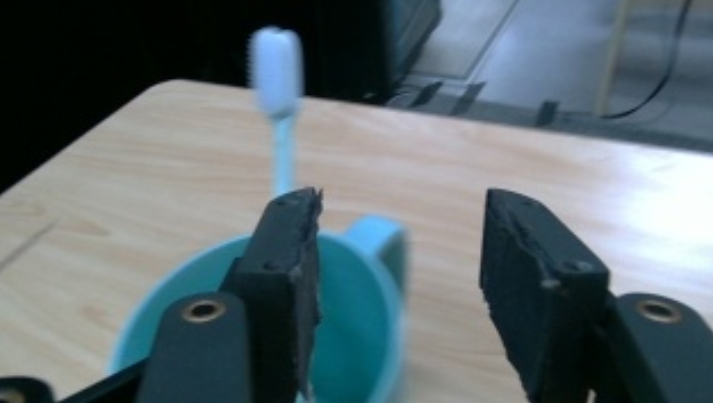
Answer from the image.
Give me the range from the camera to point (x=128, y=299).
Around 29.6 centimetres.
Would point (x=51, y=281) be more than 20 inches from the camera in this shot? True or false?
False.
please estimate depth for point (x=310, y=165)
Around 37.1 centimetres.
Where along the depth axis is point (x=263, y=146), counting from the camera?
Around 39.7 centimetres.
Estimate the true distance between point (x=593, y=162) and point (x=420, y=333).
Around 17.6 centimetres.
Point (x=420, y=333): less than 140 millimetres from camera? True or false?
False.
